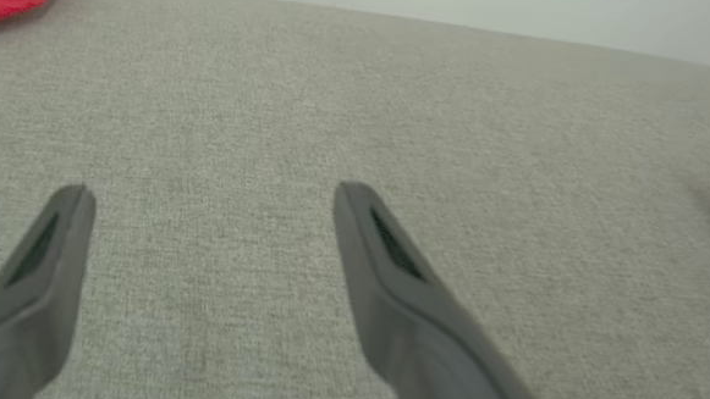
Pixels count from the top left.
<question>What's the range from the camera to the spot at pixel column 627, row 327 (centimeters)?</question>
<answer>25.5 centimeters.</answer>
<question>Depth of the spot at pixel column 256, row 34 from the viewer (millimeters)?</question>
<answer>359 millimeters.</answer>
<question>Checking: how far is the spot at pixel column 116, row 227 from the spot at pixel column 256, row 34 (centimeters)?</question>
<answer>18.8 centimeters.</answer>
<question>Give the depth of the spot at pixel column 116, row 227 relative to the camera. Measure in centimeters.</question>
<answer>21.0 centimeters.</answer>
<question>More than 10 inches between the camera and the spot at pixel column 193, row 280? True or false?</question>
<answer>False.</answer>
